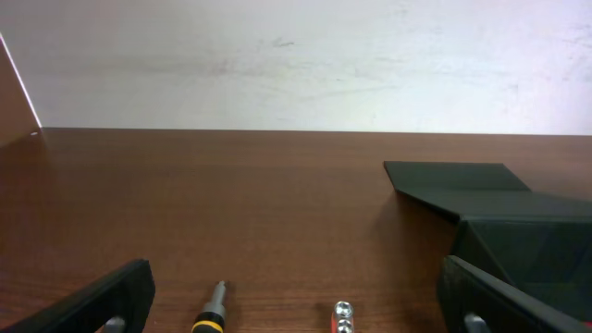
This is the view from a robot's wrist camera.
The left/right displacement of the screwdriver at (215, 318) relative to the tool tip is 0.07 m to the left.
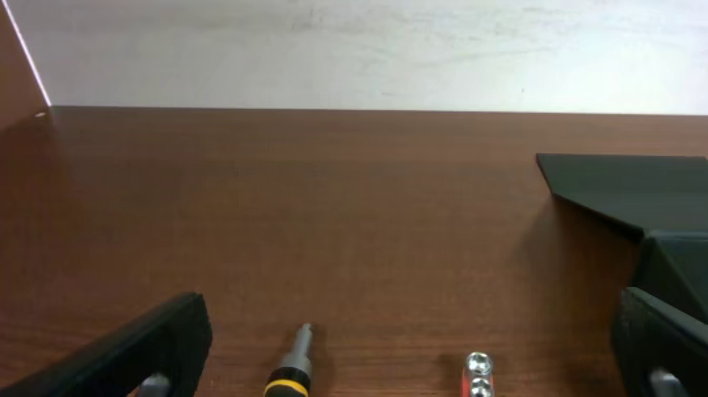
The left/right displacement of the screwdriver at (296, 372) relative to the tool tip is 0.07 m to the left.
